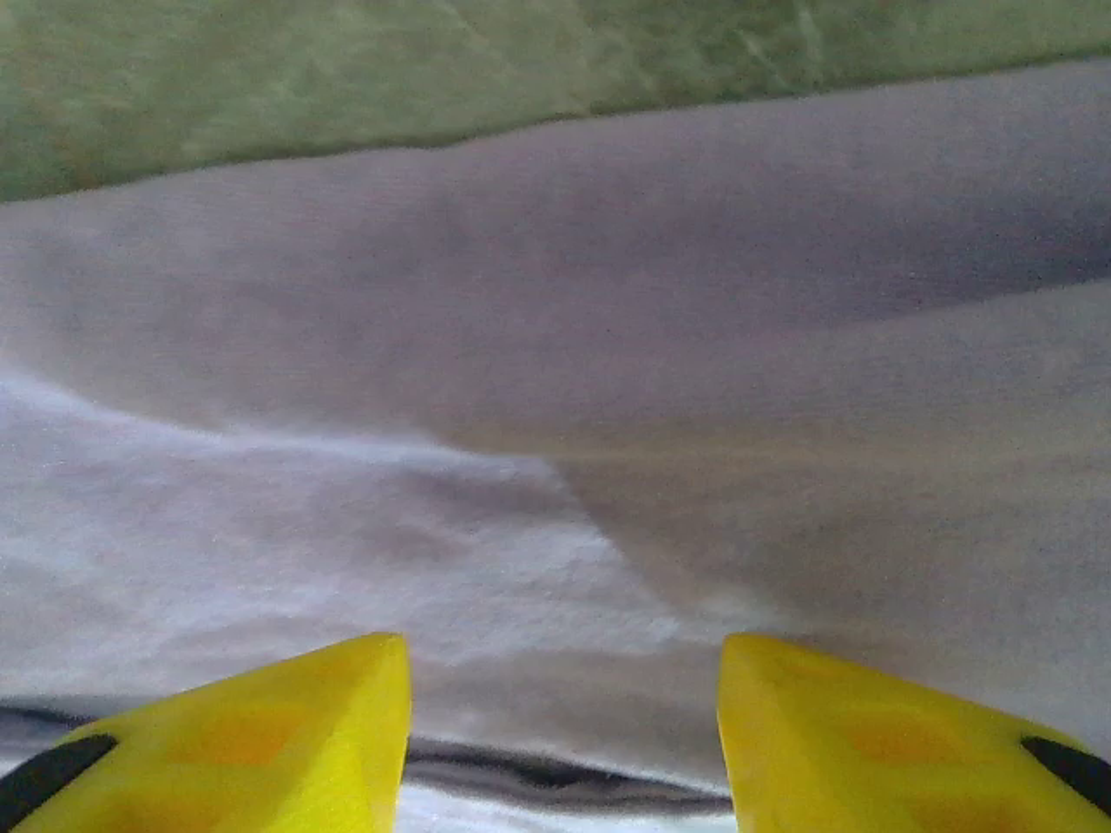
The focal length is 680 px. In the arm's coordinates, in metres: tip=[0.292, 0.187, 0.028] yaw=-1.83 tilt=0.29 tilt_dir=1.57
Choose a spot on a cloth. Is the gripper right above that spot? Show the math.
Cloth: at (561, 403)
Where the gripper would land: (584, 609)
Offset right in the image ≈ -0.003 m
Offset up in the image ≈ 0.036 m
Image right, in the arm's axes = (cos(yaw), sin(yaw)) = (cos(-1.83), sin(-1.83)) = (-0.256, -0.967)
Image up, in the arm's axes = (-sin(yaw), cos(yaw)) = (0.967, -0.256)
Move = offset right * image right + offset up * image up = -0.003 * (-0.256, -0.967) + 0.036 * (0.967, -0.256) = (0.036, -0.006) m
Goal = tip + move = (0.292, 0.187) + (0.036, -0.006) = (0.328, 0.181) m
Distance to move = sqrt(0.036^2 + (-0.006)^2) = 0.036 m
Lined up (within 0.02 m)? 0.036 >= 0.02, so no
